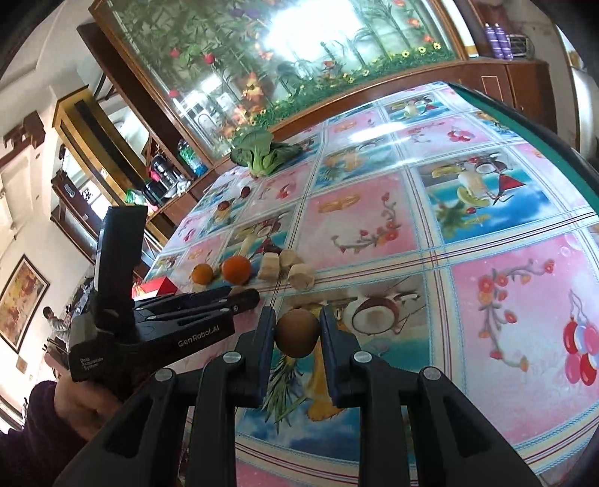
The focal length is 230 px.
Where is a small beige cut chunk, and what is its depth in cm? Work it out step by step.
Position in the image: (300, 278)
Edge pixels: (301, 263), (301, 290)
Size in pixels = 290 - 263 = 27 px
True size ~ 2.3 cm
Depth = focal length * true size / size in pixels = 230 * 2.3 / 27 = 19.6 cm
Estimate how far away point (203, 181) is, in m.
1.490
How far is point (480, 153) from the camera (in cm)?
18.4
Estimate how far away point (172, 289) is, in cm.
33.9
